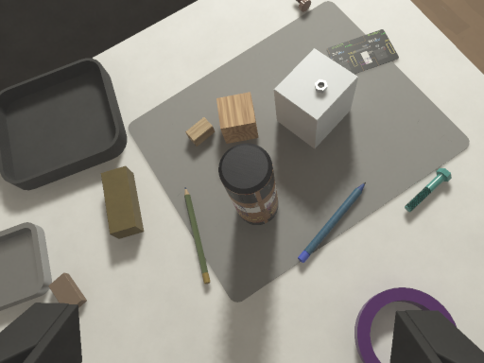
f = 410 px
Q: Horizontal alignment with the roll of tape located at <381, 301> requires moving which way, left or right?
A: right
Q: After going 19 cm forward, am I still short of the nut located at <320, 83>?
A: yes
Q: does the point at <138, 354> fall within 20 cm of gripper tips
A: no
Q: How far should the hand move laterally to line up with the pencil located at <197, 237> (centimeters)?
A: left by 5.4 cm
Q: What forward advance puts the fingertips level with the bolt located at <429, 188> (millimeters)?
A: roughly 378 mm
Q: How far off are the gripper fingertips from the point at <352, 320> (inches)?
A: roughly 15.5 in
